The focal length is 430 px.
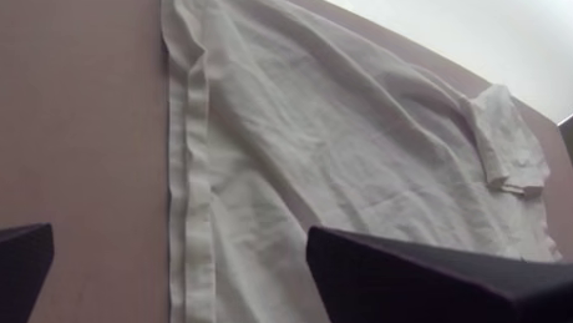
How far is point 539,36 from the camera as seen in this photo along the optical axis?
2.516 feet

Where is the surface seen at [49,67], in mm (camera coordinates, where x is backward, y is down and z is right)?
(-272, -68, -170)

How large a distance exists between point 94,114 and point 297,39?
0.782ft

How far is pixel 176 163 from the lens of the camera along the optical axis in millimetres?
298

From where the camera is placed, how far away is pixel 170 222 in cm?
27.5

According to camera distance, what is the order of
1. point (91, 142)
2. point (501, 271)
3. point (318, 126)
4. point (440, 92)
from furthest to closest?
point (440, 92) > point (318, 126) > point (91, 142) > point (501, 271)

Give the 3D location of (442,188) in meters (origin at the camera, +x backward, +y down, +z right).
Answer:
(-0.465, 0.032, 0.179)

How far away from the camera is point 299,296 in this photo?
30.4 cm

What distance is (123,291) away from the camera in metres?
0.239

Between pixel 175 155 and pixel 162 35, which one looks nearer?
pixel 175 155

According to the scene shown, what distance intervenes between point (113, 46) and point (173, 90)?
0.198 ft

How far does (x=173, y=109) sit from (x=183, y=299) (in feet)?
0.472

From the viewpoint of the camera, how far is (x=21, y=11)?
0.278 metres

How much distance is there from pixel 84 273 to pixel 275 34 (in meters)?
0.298

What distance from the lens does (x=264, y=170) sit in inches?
13.36

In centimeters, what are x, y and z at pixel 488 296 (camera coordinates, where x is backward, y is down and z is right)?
(-5.7, 2.0, 3.1)

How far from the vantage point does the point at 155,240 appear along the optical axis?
0.266 metres

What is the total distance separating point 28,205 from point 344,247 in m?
0.213

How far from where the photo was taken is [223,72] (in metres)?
0.362

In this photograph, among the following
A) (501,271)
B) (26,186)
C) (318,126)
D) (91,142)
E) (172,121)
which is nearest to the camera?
(501,271)

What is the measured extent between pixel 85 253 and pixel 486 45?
2.627ft

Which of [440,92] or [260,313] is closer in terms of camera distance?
[260,313]

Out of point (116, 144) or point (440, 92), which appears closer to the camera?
point (116, 144)
